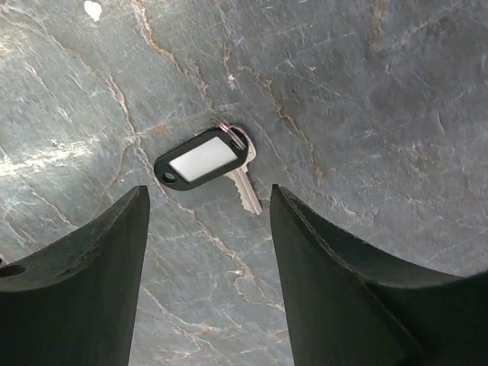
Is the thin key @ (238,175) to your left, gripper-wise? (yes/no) no
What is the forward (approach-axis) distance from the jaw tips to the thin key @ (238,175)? Around 2.1 centimetres to go.
